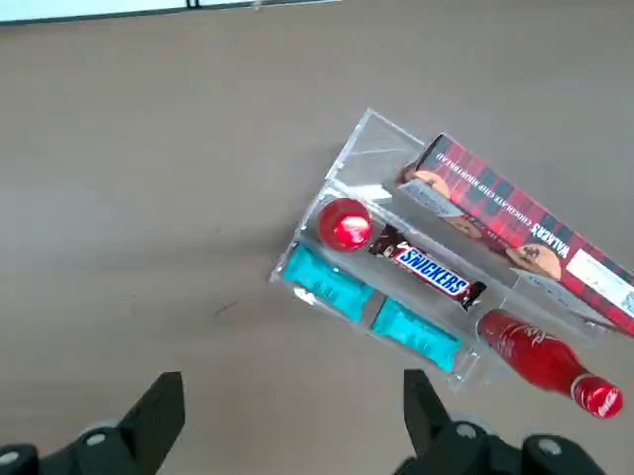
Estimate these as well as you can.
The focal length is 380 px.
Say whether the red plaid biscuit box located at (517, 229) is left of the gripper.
no
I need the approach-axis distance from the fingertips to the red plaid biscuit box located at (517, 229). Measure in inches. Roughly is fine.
6
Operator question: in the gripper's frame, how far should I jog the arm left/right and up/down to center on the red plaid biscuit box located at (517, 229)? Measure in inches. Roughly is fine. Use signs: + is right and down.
7, -2
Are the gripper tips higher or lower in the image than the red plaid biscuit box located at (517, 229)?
lower
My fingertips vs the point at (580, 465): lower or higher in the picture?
higher
